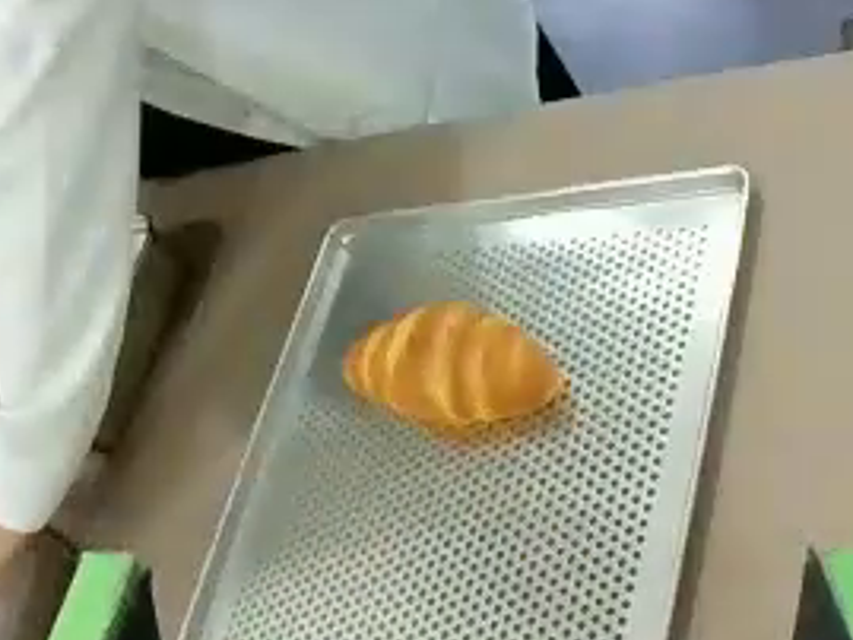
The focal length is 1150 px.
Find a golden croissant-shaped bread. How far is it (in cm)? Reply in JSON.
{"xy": [445, 365], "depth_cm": 60.4}
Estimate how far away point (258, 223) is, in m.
0.852
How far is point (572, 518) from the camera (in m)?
0.560
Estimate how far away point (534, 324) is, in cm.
64.5
